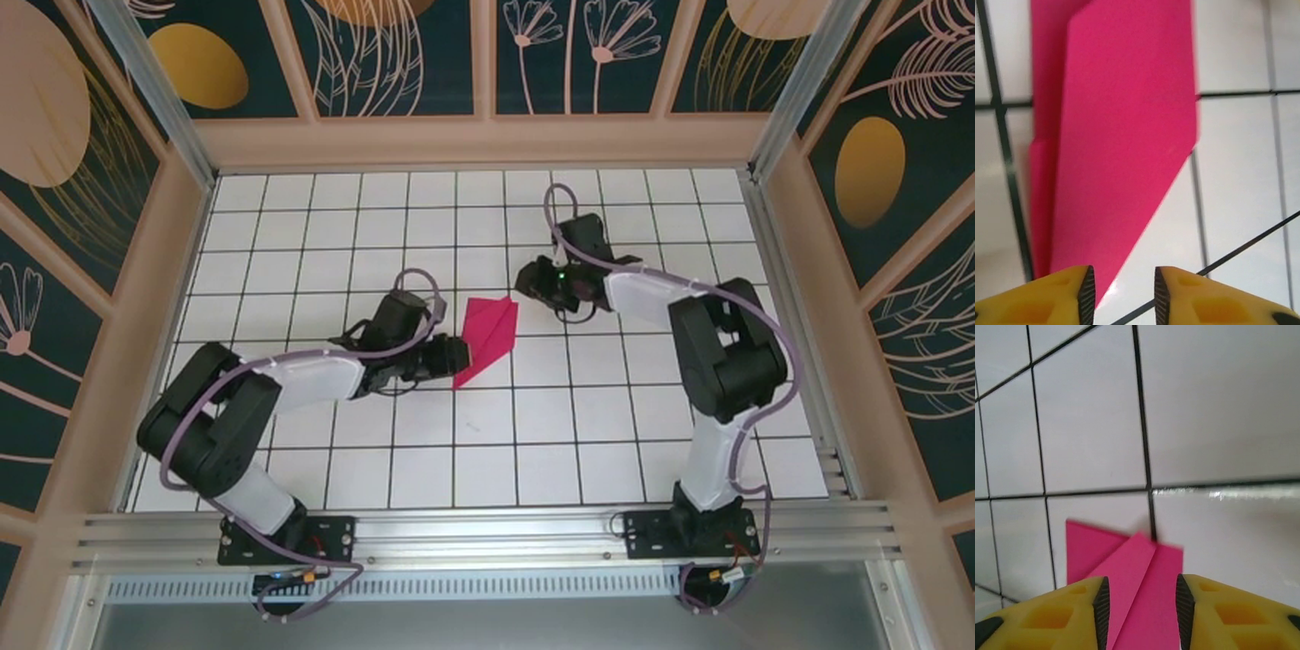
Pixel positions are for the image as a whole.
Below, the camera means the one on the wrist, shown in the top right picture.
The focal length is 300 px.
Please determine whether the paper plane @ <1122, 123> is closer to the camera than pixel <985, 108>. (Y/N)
N
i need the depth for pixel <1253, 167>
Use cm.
Roughly 21.2 cm
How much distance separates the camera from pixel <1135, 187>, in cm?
Roughly 14.0 cm
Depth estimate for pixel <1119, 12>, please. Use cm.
Roughly 13.7 cm
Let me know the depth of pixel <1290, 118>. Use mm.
Roughly 250 mm
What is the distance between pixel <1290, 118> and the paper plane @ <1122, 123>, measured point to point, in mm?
Roughly 174 mm
